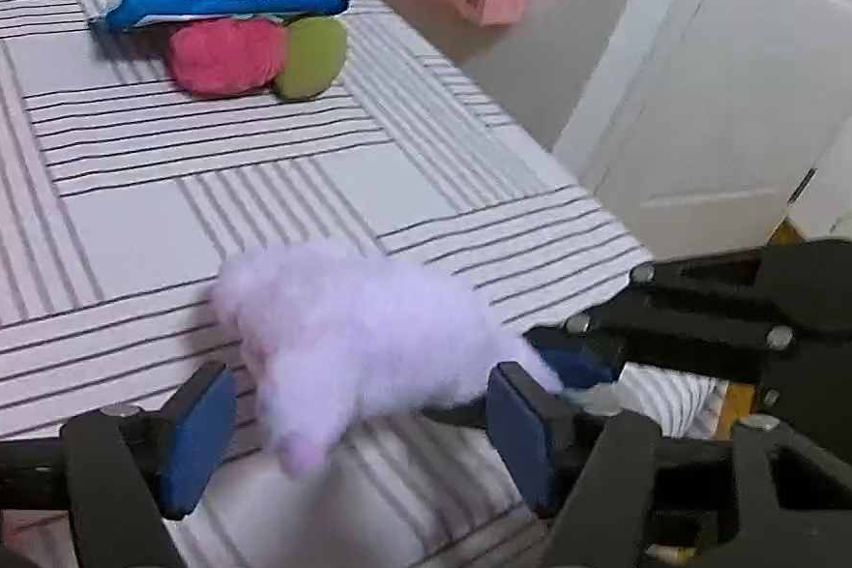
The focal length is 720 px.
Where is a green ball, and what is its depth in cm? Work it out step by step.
Location: (313, 57)
Opposite edges: (302, 101), (323, 16)
Size in pixels = √((323 - 302)² + (101 - 16)²) = 88 px
Real size ≈ 4.9 cm
Depth = focal length · real size / size in pixels = 720 · 4.9 / 88 = 40.1 cm
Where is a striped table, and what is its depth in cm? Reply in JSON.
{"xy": [154, 193], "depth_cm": 30.9}
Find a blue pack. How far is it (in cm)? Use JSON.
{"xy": [221, 4], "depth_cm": 35.8}
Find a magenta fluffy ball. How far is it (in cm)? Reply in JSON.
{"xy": [221, 59], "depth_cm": 35.6}
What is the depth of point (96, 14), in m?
0.407
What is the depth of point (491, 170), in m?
0.399
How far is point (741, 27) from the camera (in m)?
0.993
